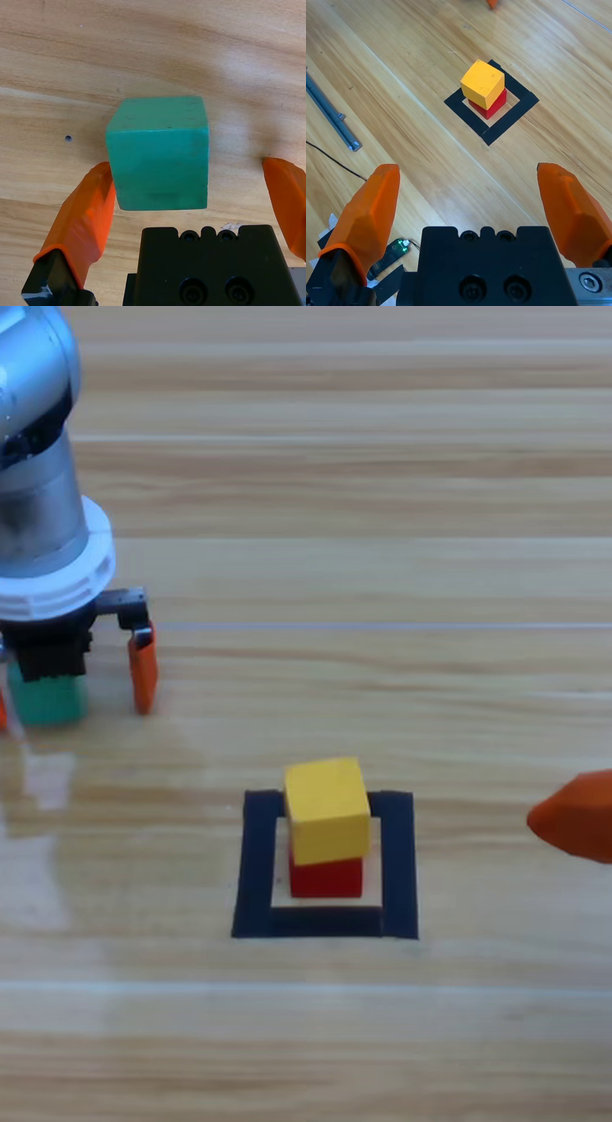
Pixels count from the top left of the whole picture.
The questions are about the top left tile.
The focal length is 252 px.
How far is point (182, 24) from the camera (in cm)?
11.2
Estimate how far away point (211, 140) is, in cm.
14.1
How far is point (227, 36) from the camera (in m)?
0.11
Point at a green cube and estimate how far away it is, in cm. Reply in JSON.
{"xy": [158, 152], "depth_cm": 9.9}
